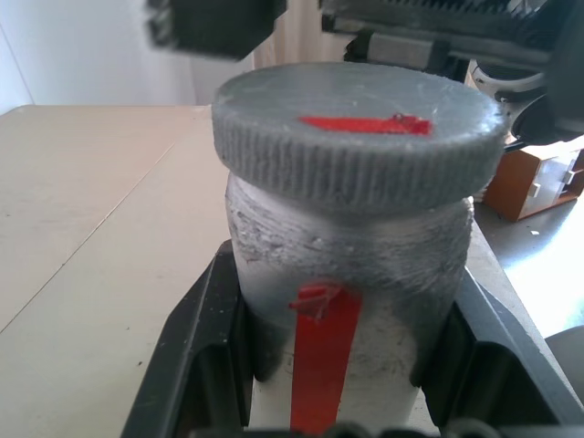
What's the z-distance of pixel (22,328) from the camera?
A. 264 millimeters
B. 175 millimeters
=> A. 264 millimeters
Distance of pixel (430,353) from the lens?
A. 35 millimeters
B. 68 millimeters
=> B. 68 millimeters
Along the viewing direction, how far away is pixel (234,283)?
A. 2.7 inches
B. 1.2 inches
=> A. 2.7 inches
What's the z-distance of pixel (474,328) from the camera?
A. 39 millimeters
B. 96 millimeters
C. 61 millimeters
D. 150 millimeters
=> C. 61 millimeters
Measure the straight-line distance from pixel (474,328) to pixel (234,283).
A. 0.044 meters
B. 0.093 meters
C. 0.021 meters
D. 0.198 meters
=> A. 0.044 meters
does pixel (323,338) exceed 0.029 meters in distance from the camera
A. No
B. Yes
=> B. Yes
